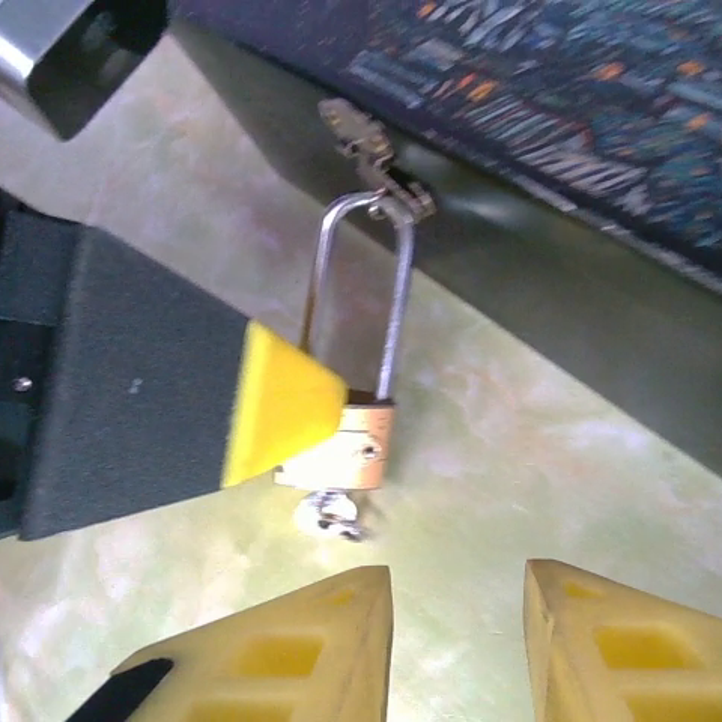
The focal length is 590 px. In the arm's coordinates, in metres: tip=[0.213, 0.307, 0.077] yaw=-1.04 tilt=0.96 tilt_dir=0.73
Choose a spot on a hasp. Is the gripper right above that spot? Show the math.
Hasp: pixel (366, 133)
Where the gripper would land: (531, 622)
Error right in the picture ≈ -0.013 m
Error up in the picture ≈ 0.091 m
Picture right, in the arm's axes = (cos(yaw), sin(yaw)) = (cos(-1.04), sin(-1.04)) = (0.506, -0.862)
Picture up, in the arm's axes = (-sin(yaw), cos(yaw)) = (0.862, 0.506)
Move = error right · picture right + error up · picture up = -0.013 · (0.506, -0.862) + 0.091 · (0.862, 0.506) = (0.072, 0.057) m
New position = tip + move = (0.213, 0.307) + (0.072, 0.057) = (0.285, 0.364) m
Distance to move = √(0.072² + 0.057²) = 0.092 m
Lined up (within 0.02 m)? 0.092 ≥ 0.02, so no
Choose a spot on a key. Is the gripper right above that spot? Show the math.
Key: pixel (330, 516)
Where the gripper would land: (531, 622)
Error right in the picture ≈ -0.057 m
Error up in the picture ≈ 0.031 m
Picture right, in the arm's axes = (cos(yaw), sin(yaw)) = (cos(-1.04), sin(-1.04)) = (0.506, -0.862)
Picture up, in the arm's axes = (-sin(yaw), cos(yaw)) = (0.862, 0.506)
Move = error right · picture right + error up · picture up = -0.057 · (0.506, -0.862) + 0.031 · (0.862, 0.506) = (-0.002, 0.065) m
New position = tip + move = (0.213, 0.307) + (-0.002, 0.065) = (0.211, 0.372) m
Distance to move = √((-0.002)² + 0.065²) = 0.065 m
Lined up (within 0.02 m)? 0.065 ≥ 0.02, so no
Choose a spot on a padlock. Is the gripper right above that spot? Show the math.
Padlock: pixel (355, 448)
Where the gripper would land: (531, 622)
Error right in the picture ≈ -0.037 m
Error up in the picture ≈ 0.041 m
Picture right, in the arm's axes = (cos(yaw), sin(yaw)) = (cos(-1.04), sin(-1.04)) = (0.506, -0.862)
Picture up, in the arm's axes = (-sin(yaw), cos(yaw)) = (0.862, 0.506)
Move = error right · picture right + error up · picture up = -0.037 · (0.506, -0.862) + 0.041 · (0.862, 0.506) = (0.017, 0.053) m
New position = tip + move = (0.213, 0.307) + (0.017, 0.053) = (0.230, 0.360) m
Distance to move = √(0.017² + 0.053²) = 0.056 m
Lined up (within 0.02 m)? 0.056 ≥ 0.02, so no
